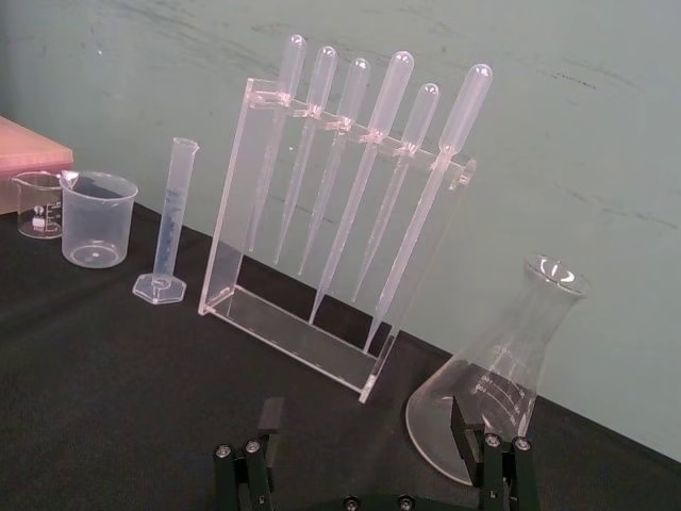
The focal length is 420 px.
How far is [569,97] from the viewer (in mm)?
524

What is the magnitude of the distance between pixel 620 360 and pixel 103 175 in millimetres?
692

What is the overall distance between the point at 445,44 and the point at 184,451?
55.6 cm

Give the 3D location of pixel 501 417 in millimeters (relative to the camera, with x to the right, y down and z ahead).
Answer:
(101, 100, 269)

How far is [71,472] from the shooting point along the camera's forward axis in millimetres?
211

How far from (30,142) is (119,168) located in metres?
0.441

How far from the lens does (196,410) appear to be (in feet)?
0.872

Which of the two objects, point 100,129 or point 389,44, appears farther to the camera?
point 100,129

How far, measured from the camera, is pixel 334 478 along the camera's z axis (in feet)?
0.839

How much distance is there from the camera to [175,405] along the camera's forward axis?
0.869 ft

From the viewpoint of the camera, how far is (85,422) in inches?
9.30

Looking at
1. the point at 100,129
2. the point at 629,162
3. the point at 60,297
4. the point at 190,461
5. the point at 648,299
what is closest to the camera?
the point at 190,461

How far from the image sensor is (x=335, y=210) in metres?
0.679

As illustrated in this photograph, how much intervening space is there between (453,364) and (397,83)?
0.190m

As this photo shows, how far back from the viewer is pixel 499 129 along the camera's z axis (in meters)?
0.564

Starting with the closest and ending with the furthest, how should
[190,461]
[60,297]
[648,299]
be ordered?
[190,461] → [60,297] → [648,299]

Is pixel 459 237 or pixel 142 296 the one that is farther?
pixel 459 237

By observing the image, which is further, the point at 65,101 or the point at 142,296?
the point at 65,101

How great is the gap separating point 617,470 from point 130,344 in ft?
1.307

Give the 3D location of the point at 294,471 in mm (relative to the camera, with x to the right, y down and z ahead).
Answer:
(-30, 126, 251)

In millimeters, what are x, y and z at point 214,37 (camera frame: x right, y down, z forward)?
(-206, -356, 659)

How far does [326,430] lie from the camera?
28.5 cm

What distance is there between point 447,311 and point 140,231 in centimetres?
45.8
